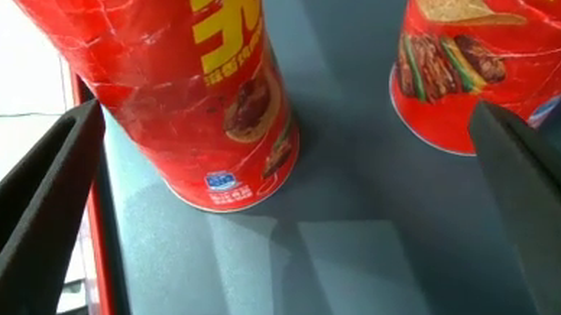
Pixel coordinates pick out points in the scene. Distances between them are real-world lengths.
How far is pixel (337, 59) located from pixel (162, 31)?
15.7 cm
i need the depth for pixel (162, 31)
9.6 cm
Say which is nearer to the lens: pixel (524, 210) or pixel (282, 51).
pixel (524, 210)
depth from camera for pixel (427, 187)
21.5 cm
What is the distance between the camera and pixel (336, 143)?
22.5 cm
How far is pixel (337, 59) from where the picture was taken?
24.2 cm
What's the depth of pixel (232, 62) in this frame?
11.8 cm
